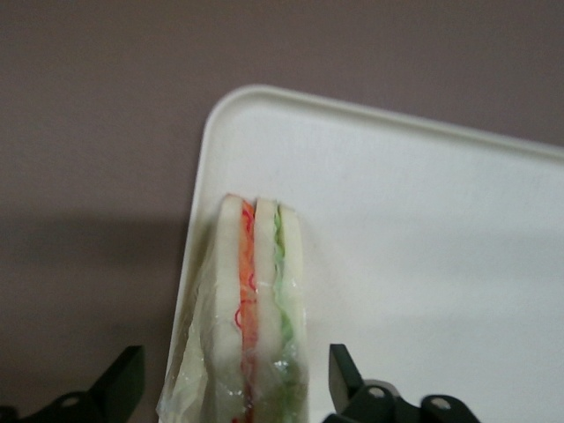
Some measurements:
Depth estimate for the sandwich, please. I need it in cm. Don't guess: give "N/A" if it isn't shown.
15.3 cm
Report the depth value at the spot at pixel [210, 72]. I need it in cm.
21.5 cm
Give me the depth of the tray at [397, 221]. I need it in cm. Don't guess: give "N/A" if it isn't shown.
23.2 cm
